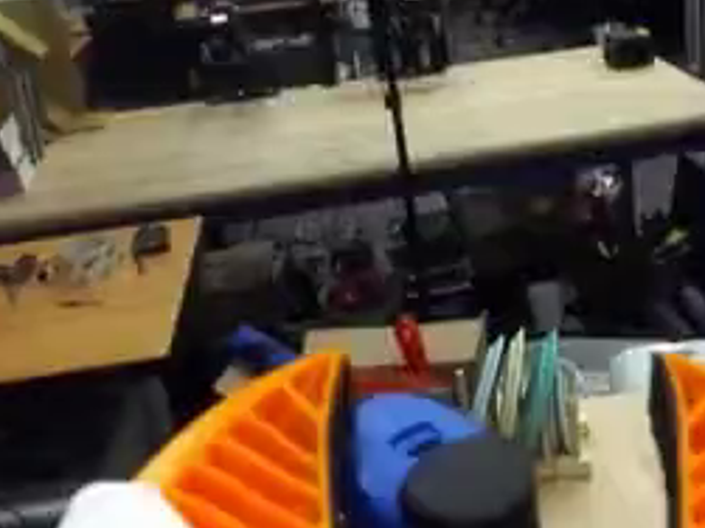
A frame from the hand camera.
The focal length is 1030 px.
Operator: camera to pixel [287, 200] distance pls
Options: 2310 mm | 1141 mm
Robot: 2310 mm
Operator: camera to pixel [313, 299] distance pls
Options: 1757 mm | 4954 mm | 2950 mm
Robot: 2950 mm
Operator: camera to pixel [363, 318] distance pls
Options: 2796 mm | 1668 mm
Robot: 2796 mm
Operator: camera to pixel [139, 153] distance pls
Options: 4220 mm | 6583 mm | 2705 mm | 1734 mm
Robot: 2705 mm
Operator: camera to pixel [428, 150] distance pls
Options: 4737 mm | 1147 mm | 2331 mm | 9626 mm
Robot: 2331 mm
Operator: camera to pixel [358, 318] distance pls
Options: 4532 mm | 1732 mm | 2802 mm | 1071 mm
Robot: 2802 mm
